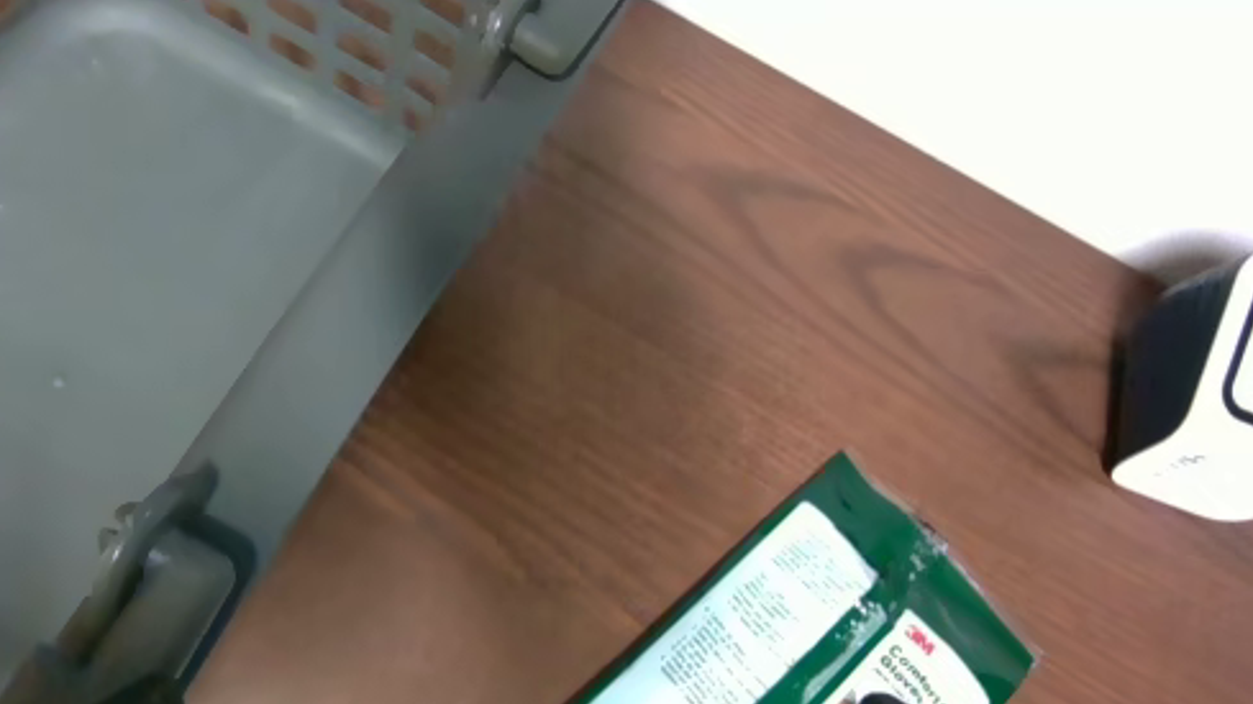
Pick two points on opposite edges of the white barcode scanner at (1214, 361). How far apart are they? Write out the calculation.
True size ≈ 13.6 cm
Edge pixels: (1214, 270), (1214, 518)
Apparent size = 518 − 270 = 248 px
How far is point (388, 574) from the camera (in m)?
0.379
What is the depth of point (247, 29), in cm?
39.4
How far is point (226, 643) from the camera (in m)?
0.359
